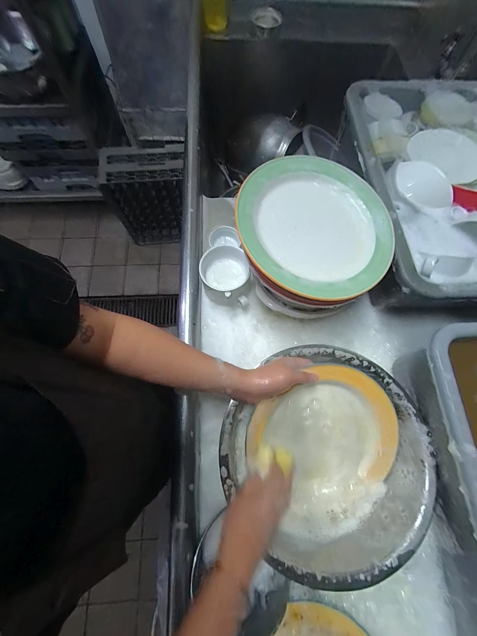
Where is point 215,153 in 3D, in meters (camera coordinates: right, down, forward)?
(-0.107, -0.779, 1.128)

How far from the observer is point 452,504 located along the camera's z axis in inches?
13.53

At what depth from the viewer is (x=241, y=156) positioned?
3.886 ft

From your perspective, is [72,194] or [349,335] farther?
[72,194]

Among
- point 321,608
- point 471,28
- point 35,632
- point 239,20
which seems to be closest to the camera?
point 321,608

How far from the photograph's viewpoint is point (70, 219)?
1415 mm

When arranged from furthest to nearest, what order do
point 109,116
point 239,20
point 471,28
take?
1. point 109,116
2. point 239,20
3. point 471,28

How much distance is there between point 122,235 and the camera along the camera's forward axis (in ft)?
4.819

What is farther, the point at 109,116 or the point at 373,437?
the point at 109,116

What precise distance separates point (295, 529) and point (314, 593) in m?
0.090

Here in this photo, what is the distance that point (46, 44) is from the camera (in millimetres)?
897

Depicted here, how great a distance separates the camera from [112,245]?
1.468 metres

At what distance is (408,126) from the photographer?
500 millimetres

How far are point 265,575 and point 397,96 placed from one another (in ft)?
3.123

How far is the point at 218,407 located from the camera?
1.529 feet

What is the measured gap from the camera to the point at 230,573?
10.50 inches

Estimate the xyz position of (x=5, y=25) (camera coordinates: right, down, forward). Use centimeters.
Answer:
(-84.3, -106.0, 86.2)

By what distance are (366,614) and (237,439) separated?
1.010 ft

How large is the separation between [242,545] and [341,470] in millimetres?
210

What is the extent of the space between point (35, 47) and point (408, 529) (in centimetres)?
174.3

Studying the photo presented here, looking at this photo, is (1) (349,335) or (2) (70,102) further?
(2) (70,102)

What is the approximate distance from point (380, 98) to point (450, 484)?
28.89 inches

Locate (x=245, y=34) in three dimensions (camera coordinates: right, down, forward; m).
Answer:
(0.025, -1.015, 0.852)
